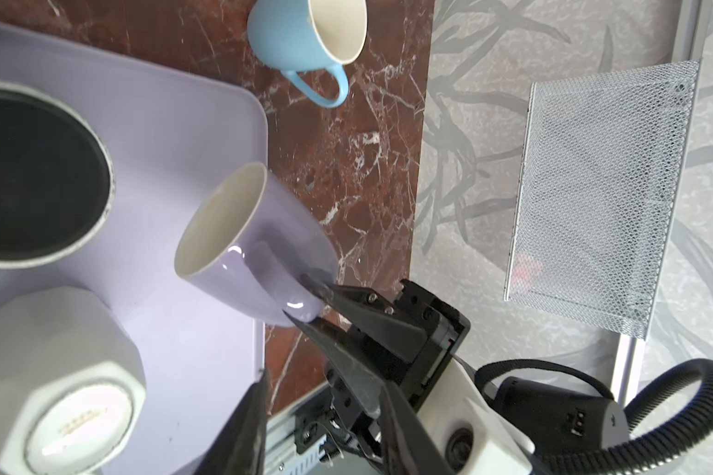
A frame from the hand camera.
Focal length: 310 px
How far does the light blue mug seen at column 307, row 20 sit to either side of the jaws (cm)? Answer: left 1.2
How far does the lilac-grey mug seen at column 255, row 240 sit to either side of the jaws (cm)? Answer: left 3.7
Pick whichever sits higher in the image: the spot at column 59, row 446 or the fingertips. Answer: the fingertips
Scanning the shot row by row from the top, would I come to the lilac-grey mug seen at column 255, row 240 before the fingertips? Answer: yes
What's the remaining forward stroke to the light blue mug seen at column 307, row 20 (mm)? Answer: 238
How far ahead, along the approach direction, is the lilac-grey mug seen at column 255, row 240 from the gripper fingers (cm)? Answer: 8.8
